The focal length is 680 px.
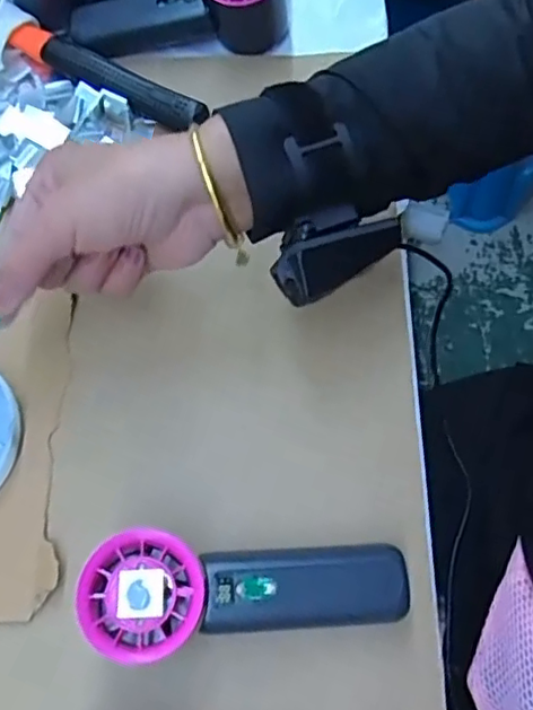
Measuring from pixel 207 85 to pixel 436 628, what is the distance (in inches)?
15.94

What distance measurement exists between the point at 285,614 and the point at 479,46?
29.4 centimetres

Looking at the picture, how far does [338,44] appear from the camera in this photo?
498mm

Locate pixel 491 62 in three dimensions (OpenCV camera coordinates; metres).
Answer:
(0.112, -0.145, 0.326)

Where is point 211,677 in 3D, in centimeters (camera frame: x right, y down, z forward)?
(-2.8, 16.7, 36.2)

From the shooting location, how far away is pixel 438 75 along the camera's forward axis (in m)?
0.332

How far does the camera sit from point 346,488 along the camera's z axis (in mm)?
418

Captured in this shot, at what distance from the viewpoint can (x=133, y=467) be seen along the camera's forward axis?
399 mm

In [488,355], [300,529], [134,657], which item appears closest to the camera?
[134,657]

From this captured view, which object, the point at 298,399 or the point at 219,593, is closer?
the point at 219,593

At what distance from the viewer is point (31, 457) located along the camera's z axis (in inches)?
15.38

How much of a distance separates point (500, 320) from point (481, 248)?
0.476 ft

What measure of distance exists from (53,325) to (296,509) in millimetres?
185

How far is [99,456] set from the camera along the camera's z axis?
0.398m

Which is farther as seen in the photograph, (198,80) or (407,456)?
(198,80)

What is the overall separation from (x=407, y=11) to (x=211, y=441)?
78.0 centimetres

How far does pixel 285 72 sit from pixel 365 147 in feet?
0.681

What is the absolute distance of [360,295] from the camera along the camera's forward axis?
0.431 meters

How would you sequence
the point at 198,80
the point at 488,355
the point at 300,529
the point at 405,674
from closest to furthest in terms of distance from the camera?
the point at 405,674 → the point at 300,529 → the point at 198,80 → the point at 488,355

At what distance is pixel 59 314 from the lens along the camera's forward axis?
0.417 m

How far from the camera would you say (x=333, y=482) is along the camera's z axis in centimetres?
41.6

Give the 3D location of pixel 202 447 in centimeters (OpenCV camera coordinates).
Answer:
(-3.8, 5.5, 41.1)

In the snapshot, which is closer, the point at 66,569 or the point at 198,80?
the point at 66,569
